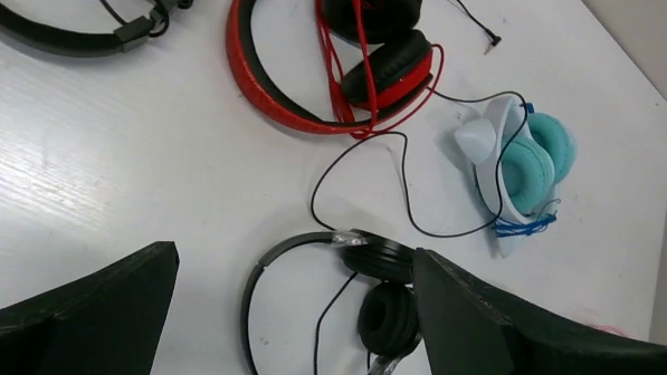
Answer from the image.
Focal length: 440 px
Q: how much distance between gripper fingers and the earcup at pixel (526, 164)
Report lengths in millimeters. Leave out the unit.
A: 400
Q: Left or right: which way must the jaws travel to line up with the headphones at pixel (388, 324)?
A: right
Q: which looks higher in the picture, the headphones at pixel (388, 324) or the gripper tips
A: The gripper tips
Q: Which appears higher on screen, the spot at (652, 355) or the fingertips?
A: The fingertips
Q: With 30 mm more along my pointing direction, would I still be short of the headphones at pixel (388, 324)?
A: Yes
